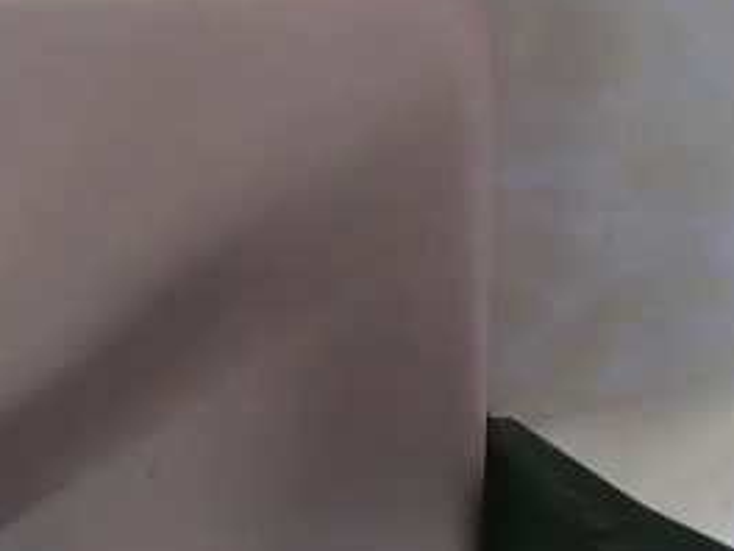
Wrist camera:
pixel (574, 43) observed depth: 5.0 inches.
measured depth of pixel (259, 84): 4.0 inches.
pixel (298, 499) depth estimate: 4.9 inches.
